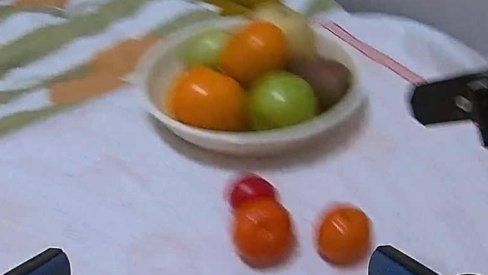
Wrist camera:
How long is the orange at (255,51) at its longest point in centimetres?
5.9 cm

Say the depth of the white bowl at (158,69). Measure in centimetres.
42.6 cm

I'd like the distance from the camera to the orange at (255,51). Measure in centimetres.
35.7 cm

